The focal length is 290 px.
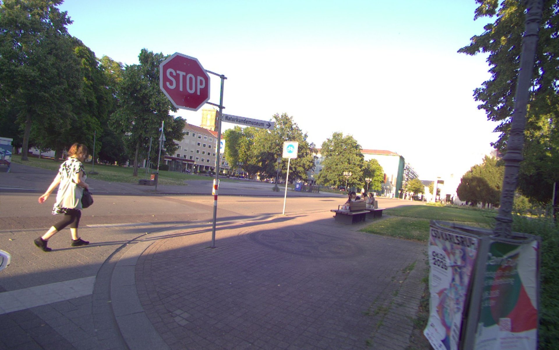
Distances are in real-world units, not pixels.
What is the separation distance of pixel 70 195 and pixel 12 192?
681cm

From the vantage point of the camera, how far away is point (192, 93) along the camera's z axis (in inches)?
195

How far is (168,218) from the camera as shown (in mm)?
8570

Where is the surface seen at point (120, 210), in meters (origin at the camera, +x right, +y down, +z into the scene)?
(-4.70, 0.78, 8.45)

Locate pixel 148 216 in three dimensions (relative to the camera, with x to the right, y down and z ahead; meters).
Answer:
(-3.82, 0.93, 8.26)

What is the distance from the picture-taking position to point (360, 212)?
11491 millimetres

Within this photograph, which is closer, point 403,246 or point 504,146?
point 403,246

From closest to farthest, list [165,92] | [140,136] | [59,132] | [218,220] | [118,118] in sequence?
[165,92] < [218,220] < [118,118] < [140,136] < [59,132]

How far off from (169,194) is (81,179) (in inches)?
468

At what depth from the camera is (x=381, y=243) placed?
7.78m

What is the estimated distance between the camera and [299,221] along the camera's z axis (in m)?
10.5

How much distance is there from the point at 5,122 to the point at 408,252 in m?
59.2

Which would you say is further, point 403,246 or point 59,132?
point 59,132

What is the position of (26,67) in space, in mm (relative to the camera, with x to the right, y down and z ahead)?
(-19767, -8626, 22350)

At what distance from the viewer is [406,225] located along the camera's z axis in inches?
446

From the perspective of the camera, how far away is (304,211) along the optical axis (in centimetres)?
1467

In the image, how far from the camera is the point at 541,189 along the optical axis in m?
15.6

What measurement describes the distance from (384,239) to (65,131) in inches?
1424

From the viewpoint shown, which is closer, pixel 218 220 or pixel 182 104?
pixel 182 104

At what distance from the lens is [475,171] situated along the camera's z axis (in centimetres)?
7657

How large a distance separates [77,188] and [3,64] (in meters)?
25.9

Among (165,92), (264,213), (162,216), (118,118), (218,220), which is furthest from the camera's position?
(118,118)

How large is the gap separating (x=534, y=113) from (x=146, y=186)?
60.1ft
